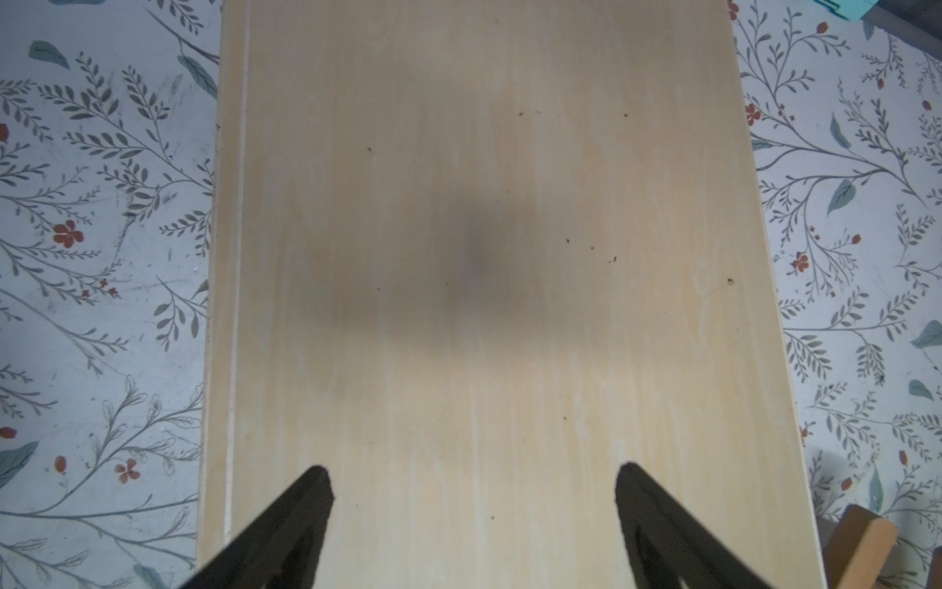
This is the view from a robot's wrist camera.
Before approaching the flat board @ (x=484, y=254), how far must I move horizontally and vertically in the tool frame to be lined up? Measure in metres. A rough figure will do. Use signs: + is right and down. (0.01, -0.03)
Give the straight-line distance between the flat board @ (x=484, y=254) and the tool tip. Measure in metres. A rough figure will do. 0.10
